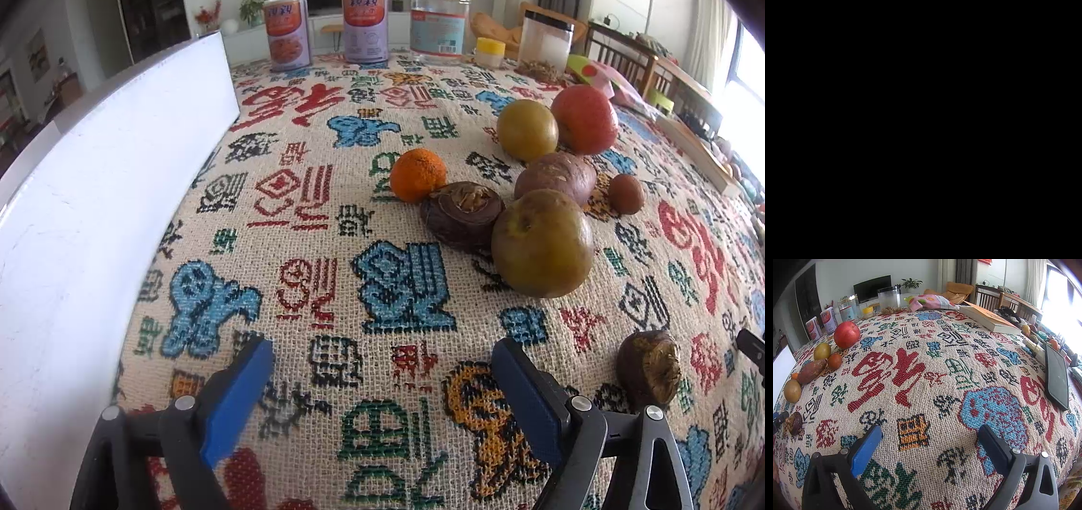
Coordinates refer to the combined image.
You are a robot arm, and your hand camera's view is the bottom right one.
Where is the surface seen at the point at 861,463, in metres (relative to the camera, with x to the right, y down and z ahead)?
(-0.048, 0.050, 0.063)

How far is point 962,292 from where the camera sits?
1.473 m

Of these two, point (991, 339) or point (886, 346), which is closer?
point (886, 346)

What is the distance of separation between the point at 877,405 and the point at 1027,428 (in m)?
0.189

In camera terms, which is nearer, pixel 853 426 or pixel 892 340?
pixel 853 426

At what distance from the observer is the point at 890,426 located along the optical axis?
115mm

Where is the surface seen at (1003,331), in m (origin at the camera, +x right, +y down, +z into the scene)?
(0.217, -0.175, 0.265)

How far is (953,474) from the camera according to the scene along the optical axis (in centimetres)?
8.5

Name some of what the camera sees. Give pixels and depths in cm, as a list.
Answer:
- apple [846, 335]: 18.8 cm
- book [989, 319]: 26.4 cm

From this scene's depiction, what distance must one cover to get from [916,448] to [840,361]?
20.3 cm

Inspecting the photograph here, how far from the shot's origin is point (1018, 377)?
0.158 meters

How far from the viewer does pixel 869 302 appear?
1784 millimetres

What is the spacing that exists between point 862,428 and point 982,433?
0.124 metres

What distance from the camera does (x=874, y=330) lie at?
0.885 ft

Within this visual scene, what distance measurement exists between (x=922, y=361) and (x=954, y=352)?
59 millimetres

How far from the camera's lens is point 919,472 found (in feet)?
0.286

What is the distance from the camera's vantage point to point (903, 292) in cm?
187.8

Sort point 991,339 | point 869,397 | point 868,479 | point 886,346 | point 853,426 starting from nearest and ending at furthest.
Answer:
point 868,479 → point 853,426 → point 869,397 → point 886,346 → point 991,339
